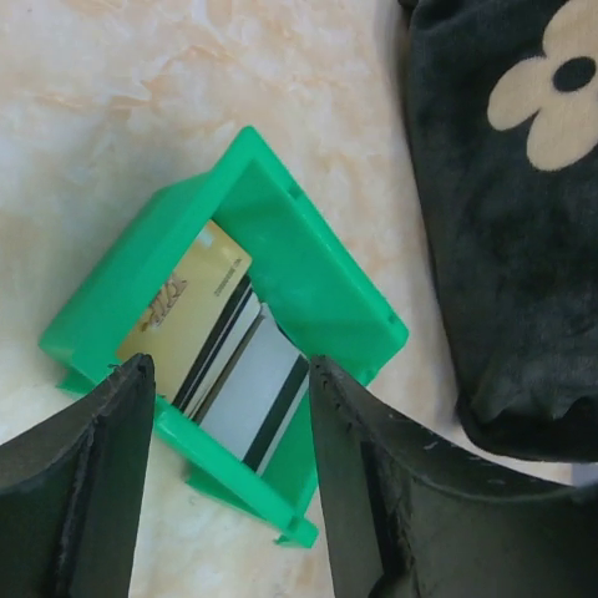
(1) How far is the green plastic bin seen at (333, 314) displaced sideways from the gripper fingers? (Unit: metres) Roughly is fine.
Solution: right 0.05m
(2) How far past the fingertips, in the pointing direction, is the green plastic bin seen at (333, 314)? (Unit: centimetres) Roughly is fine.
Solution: approx. 10cm
